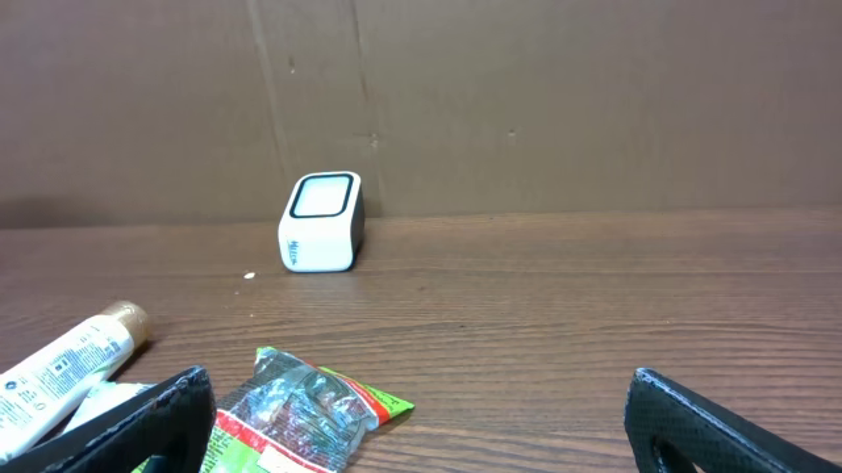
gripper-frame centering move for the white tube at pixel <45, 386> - Left 29 cm and down 17 cm
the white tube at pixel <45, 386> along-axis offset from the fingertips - 17 cm
